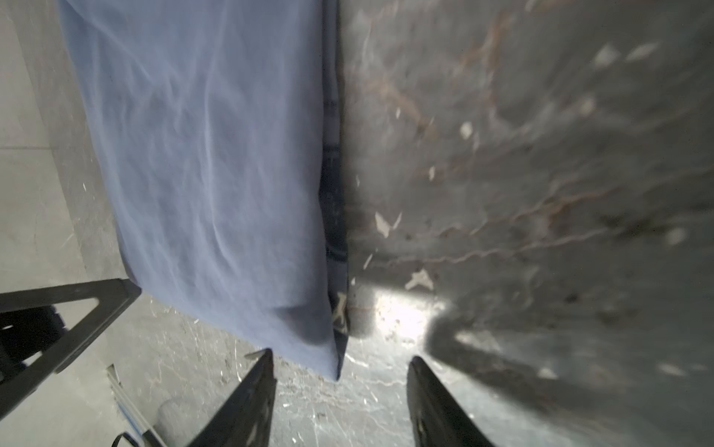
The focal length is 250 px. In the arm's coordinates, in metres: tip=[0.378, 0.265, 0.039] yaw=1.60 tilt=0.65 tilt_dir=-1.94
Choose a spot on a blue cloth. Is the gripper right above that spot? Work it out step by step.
Blue cloth: pixel (215, 154)
Where the gripper would land: (371, 331)
Gap right in the image ≈ -0.057 m
Gap up in the image ≈ 0.073 m
Image right, in the arm's axes = (cos(yaw), sin(yaw)) = (cos(1.60), sin(1.60)) = (-0.029, 1.000)
Image up, in the arm's axes = (-sin(yaw), cos(yaw)) = (-1.000, -0.029)
Move = gap right * image right + gap up * image up = -0.057 * (-0.029, 1.000) + 0.073 * (-1.000, -0.029) = (-0.071, -0.059) m
Target = tip + move = (0.378, 0.265) + (-0.071, -0.059) = (0.307, 0.206) m
Distance to move = sqrt((-0.071)^2 + (-0.059)^2) = 0.092 m
Lined up (within 0.02 m)? 0.092 >= 0.02, so no
